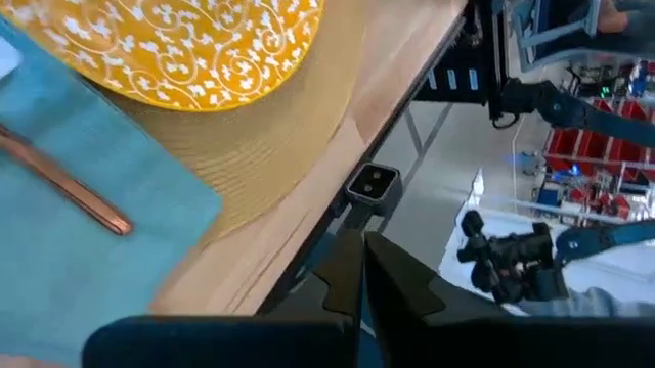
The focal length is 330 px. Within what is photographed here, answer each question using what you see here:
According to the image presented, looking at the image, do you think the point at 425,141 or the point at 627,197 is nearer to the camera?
the point at 425,141

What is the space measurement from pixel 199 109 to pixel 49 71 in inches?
2.85

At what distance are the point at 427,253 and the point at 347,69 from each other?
8.430 ft

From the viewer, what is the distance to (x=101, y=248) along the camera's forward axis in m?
0.19

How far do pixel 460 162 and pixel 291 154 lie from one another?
284.9 cm

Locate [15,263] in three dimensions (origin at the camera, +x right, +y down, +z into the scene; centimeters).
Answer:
(-15.3, 3.7, 16.0)

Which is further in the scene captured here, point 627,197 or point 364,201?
point 627,197

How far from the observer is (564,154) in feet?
13.42

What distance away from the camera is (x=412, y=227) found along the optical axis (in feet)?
7.87

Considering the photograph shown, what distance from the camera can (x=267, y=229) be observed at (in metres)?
0.29

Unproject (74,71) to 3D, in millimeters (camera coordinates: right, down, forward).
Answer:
(-122, -55, 156)

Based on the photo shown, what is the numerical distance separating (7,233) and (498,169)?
414.8cm

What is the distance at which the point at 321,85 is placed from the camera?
1.005 ft

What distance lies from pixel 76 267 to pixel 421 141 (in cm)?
224.0

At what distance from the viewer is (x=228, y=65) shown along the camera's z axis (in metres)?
0.22

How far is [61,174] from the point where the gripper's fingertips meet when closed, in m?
0.16

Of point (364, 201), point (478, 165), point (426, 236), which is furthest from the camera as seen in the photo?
point (478, 165)

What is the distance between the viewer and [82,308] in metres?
0.19

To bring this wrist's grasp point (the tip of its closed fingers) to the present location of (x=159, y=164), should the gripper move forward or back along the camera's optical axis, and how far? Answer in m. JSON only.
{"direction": "forward", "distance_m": 0.091}

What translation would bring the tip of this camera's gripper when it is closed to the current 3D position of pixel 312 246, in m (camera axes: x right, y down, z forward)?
(-0.028, 0.042, 0.232)

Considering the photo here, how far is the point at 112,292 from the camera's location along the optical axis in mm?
197

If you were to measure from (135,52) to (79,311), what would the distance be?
0.15m

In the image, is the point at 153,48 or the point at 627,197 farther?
the point at 627,197

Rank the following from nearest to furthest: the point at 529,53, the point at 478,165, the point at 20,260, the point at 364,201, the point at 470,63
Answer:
the point at 20,260 < the point at 364,201 < the point at 470,63 < the point at 529,53 < the point at 478,165

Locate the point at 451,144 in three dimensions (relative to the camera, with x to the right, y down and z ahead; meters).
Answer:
(0.985, -0.346, 2.675)

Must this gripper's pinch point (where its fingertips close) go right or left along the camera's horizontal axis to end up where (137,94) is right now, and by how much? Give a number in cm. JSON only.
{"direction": "left", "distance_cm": 11.4}

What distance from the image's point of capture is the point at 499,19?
0.59m
